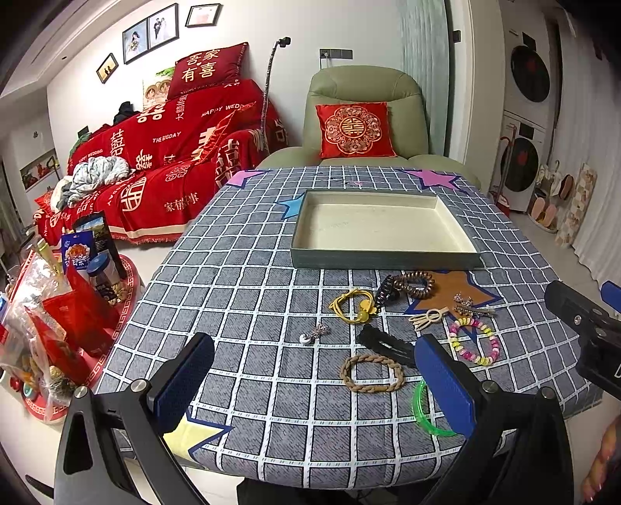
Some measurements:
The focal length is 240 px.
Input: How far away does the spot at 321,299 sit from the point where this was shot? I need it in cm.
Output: roughly 30.1 centimetres
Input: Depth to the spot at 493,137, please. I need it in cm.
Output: roughly 100.1 centimetres
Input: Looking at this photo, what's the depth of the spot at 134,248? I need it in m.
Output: roughly 1.416 metres
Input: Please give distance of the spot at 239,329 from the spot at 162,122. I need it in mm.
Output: roughly 2010 millimetres
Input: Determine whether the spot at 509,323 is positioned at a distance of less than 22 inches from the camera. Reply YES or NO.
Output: YES
